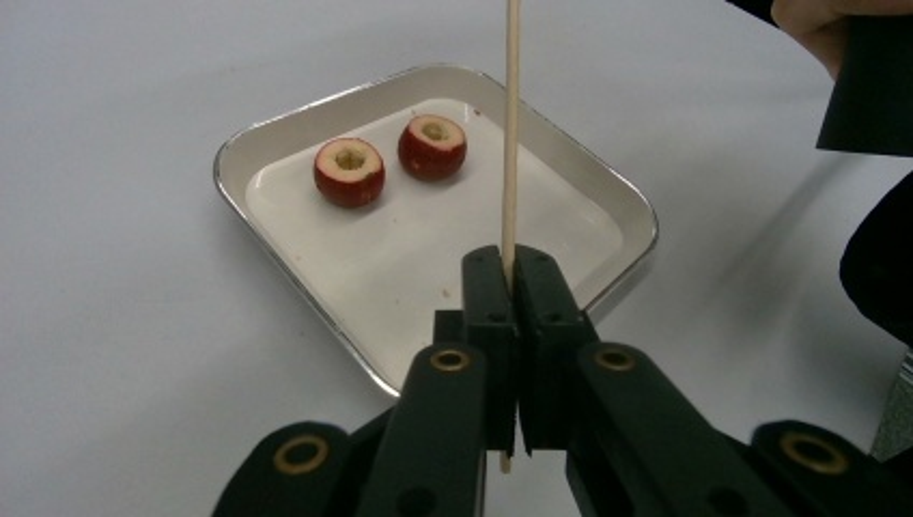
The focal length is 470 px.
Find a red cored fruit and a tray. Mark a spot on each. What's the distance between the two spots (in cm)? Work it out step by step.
Red cored fruit: pixel (349, 175), depth: about 18.9 cm
Tray: pixel (369, 259), depth: about 18.9 cm
Difference in the image plane: about 3.5 cm
Depth difference = 18.9 - 18.9 = 0.0 cm
Distance = sqrt(difference in the image plane^2 + depth difference^2) = sqrt(3.5^2 + 0.0^2) = 3.5 cm
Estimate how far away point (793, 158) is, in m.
0.291
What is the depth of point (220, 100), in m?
0.232
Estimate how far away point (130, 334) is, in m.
0.157
